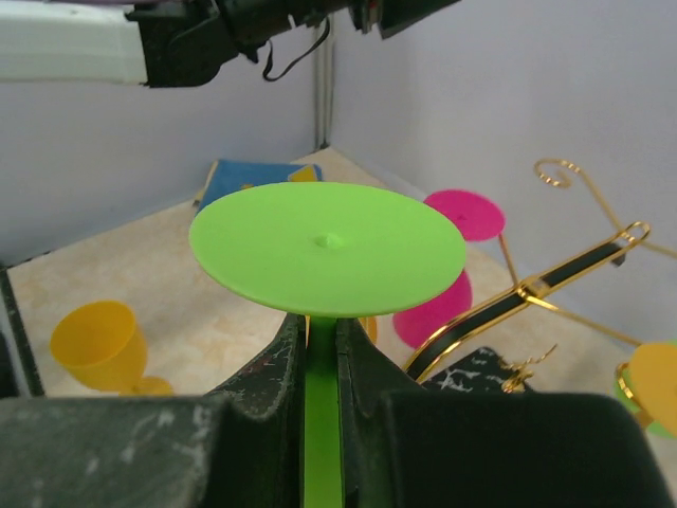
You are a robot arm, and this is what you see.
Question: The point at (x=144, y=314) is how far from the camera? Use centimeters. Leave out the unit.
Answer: 64.3

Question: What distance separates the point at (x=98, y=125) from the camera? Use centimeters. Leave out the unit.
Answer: 72.8

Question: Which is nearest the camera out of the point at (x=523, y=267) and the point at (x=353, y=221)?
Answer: point at (x=353, y=221)

